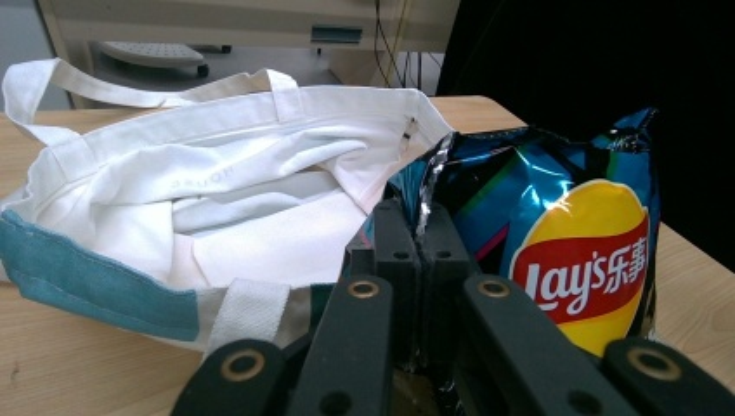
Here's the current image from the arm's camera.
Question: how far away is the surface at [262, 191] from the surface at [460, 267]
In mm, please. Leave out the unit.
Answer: 276

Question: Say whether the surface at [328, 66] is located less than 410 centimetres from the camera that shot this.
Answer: Yep.

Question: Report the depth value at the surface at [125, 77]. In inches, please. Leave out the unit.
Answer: 62.6

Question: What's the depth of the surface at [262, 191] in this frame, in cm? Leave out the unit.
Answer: 33.2

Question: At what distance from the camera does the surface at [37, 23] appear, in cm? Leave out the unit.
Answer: 101.2

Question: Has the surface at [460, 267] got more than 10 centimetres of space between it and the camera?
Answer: Nope.

